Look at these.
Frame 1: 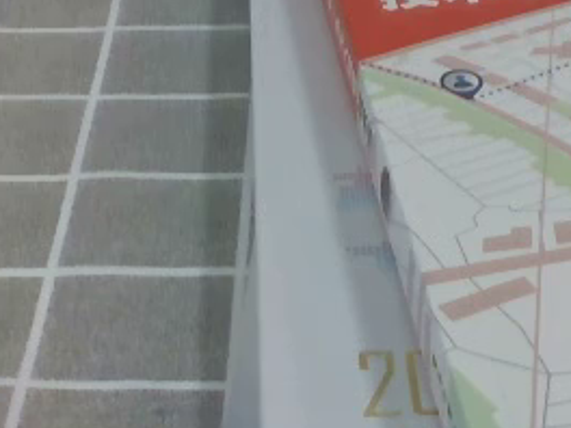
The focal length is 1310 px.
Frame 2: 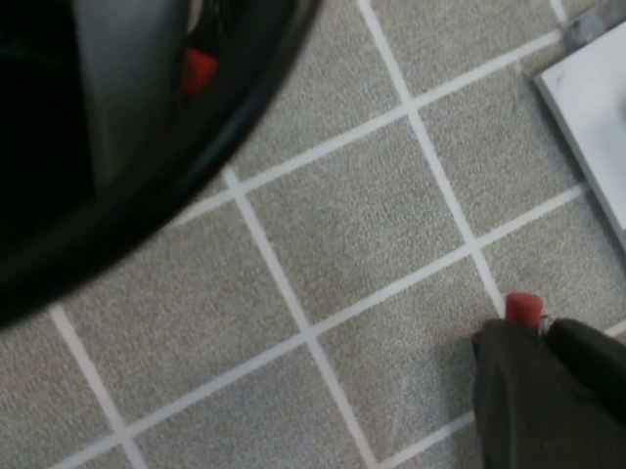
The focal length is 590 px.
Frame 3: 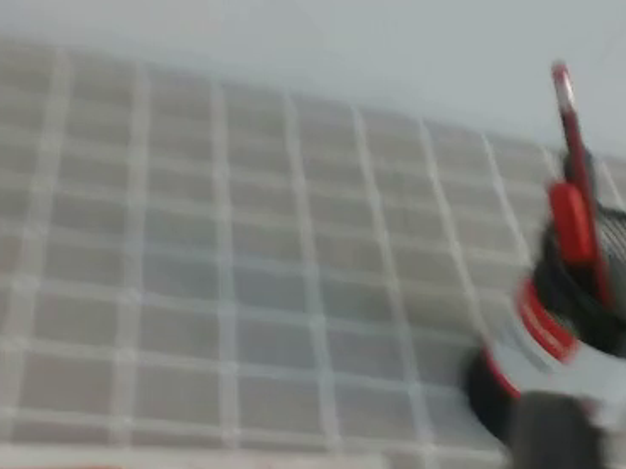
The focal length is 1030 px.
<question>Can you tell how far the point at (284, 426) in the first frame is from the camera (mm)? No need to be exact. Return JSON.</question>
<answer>{"result_mm": 274}</answer>
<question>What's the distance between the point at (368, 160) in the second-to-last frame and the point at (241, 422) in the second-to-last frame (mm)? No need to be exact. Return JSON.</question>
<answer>{"result_mm": 69}</answer>
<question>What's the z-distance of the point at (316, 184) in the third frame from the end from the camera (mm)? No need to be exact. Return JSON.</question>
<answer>{"result_mm": 335}</answer>
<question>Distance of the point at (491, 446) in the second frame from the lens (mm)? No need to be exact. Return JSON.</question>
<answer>{"result_mm": 72}</answer>
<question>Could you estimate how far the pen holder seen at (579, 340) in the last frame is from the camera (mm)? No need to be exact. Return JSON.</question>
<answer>{"result_mm": 451}</answer>
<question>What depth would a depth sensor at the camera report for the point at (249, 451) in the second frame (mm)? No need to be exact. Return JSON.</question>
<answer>{"result_mm": 140}</answer>
